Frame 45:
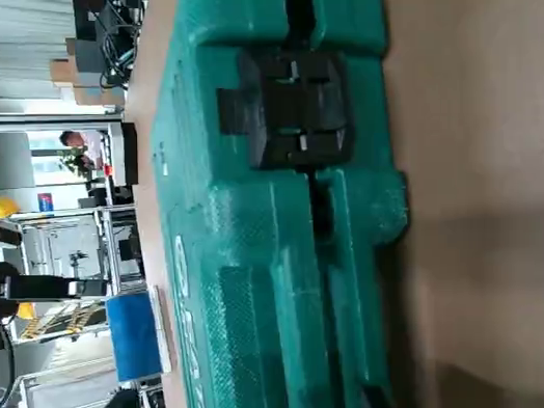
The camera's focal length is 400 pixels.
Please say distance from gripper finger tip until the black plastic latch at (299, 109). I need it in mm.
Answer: around 111 millimeters
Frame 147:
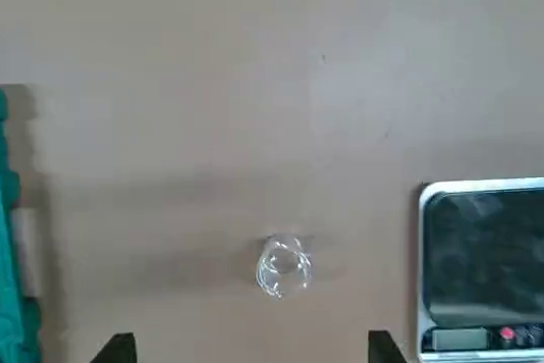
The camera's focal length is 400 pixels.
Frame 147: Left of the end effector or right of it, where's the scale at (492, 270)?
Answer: right
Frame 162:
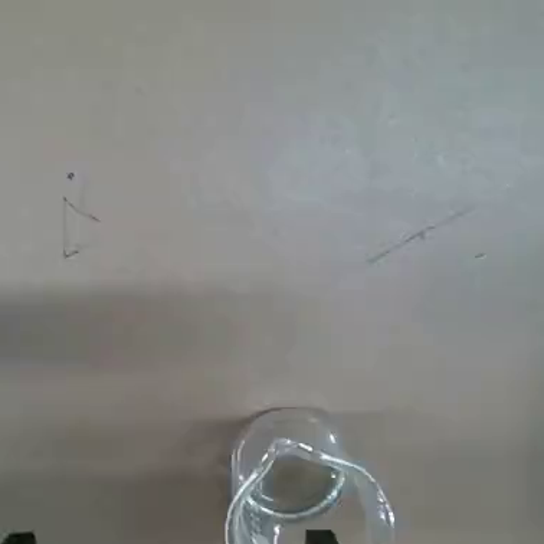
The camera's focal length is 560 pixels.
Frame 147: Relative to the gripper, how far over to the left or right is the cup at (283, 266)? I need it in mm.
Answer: 14 millimeters right
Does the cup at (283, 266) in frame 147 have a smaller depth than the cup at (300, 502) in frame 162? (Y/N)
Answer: N
